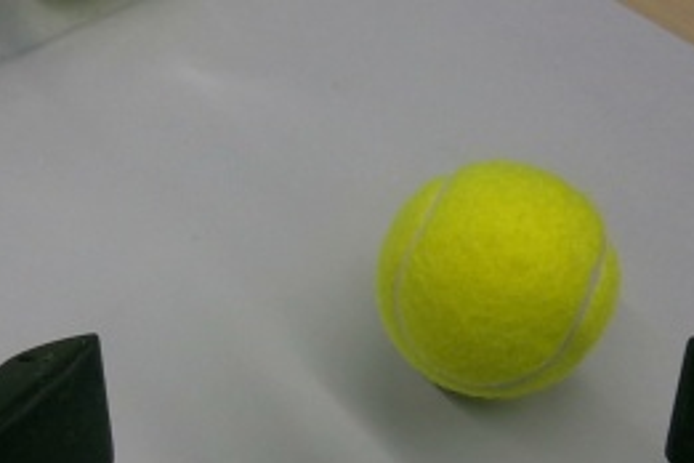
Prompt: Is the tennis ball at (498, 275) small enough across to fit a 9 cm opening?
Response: yes

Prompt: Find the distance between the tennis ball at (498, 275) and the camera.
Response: roughly 13.7 cm

